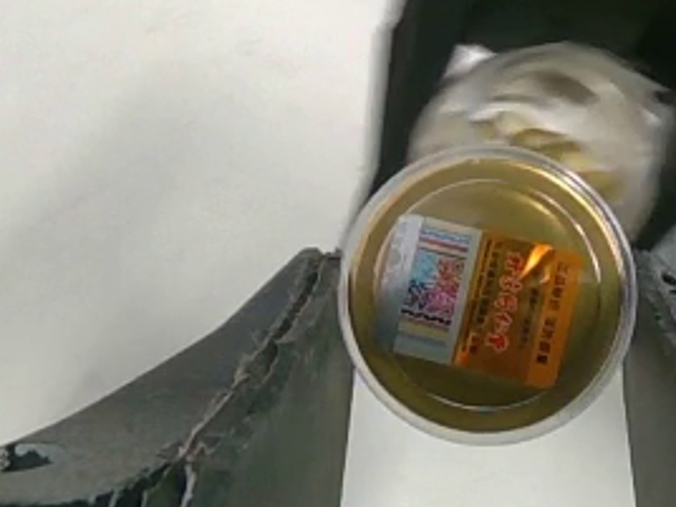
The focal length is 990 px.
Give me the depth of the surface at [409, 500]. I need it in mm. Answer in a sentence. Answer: The depth of the surface at [409, 500] is 387 mm.
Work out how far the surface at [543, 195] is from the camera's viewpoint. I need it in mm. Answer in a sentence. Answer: The camera depth at the surface at [543, 195] is 131 mm.
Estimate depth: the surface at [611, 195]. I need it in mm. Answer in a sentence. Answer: The surface at [611, 195] sits 177 mm from the camera.
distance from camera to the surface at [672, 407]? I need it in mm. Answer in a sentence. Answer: The depth of the surface at [672, 407] is 104 mm.
